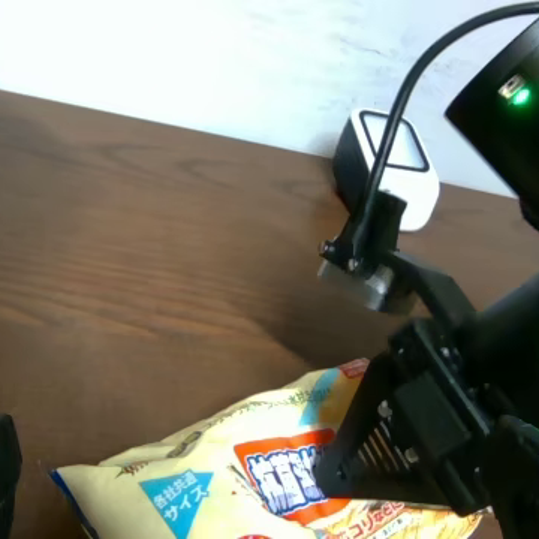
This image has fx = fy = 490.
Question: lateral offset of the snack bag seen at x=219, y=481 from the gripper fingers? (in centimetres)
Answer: left: 1.2 centimetres

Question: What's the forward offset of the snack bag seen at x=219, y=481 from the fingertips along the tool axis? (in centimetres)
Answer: approx. 8.9 centimetres

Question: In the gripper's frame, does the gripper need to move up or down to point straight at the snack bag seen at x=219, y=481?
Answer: down

